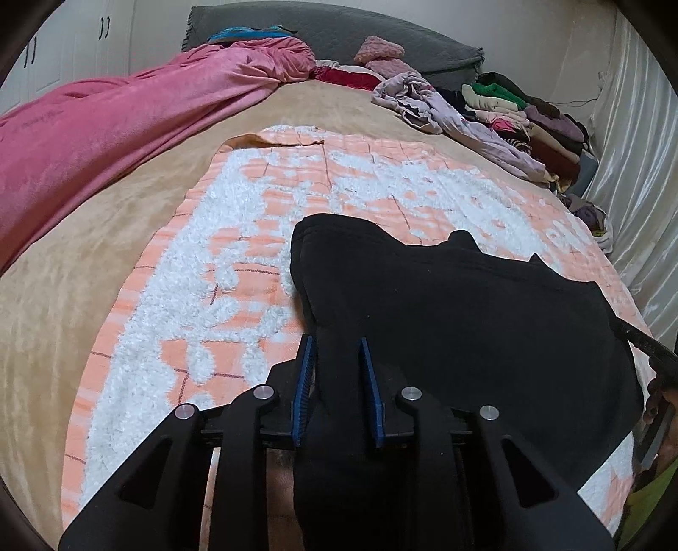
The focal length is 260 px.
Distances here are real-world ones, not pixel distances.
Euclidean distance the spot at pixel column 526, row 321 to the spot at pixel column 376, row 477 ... 162 millimetres
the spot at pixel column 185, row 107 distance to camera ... 334 millimetres
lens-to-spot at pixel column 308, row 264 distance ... 151 millimetres
